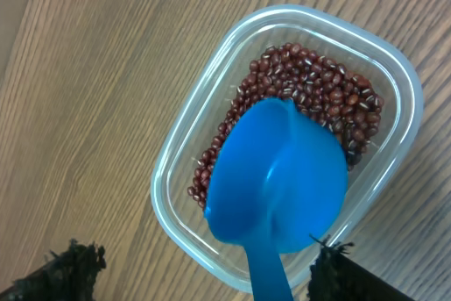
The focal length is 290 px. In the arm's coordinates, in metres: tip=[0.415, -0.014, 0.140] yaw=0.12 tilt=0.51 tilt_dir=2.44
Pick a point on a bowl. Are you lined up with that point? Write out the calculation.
Bowl: at (279, 25)
Going straight down, the gripper lands at: (273, 189)
Error right in the picture: about 0.012 m
Error up in the picture: about 0.105 m
Picture right, in the arm's axes = (cos(yaw), sin(yaw)) = (cos(0.12), sin(0.12)) = (0.993, 0.120)
Picture up, in the arm's axes = (-sin(yaw), cos(yaw)) = (-0.120, 0.993)
Move = error right * picture right + error up * picture up = 0.012 * (0.993, 0.120) + 0.105 * (-0.120, 0.993) = (-0.001, 0.106) m
New position = tip + move = (0.415, -0.014) + (-0.001, 0.106) = (0.414, 0.092) m
Distance to move = sqrt((-0.001)^2 + 0.106^2) = 0.106 m
Lined up (within 0.02 m)? 0.106 >= 0.02, so no
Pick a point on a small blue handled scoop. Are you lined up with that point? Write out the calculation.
Small blue handled scoop: at (278, 185)
Going straight down, the gripper lands at: (273, 189)
Error right in the picture: about 0.017 m
Error up in the picture: about 0.020 m
Picture right, in the arm's axes = (cos(yaw), sin(yaw)) = (cos(0.12), sin(0.12)) = (0.993, 0.120)
Picture up, in the arm's axes = (-sin(yaw), cos(yaw)) = (-0.120, 0.993)
Move = error right * picture right + error up * picture up = 0.017 * (0.993, 0.120) + 0.020 * (-0.120, 0.993) = (0.014, 0.022) m
New position = tip + move = (0.415, -0.014) + (0.014, 0.022) = (0.429, 0.008) m
Distance to move = sqrt(0.014^2 + 0.022^2) = 0.026 m
Lined up (within 0.02 m)? 0.026 >= 0.02, so no
